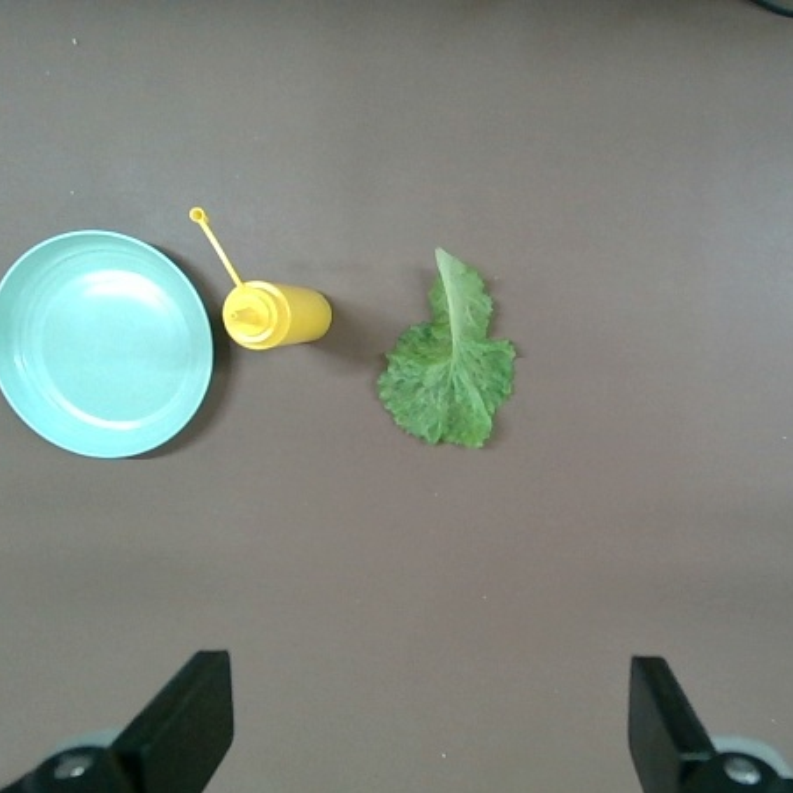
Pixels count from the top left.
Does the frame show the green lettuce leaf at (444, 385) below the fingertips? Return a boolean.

False.

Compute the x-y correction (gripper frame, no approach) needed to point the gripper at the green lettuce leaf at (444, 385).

Move 1.8 cm to the left and 4.3 cm up.

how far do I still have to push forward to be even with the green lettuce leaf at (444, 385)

44.6 cm ahead.

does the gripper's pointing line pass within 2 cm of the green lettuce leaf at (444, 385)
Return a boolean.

False

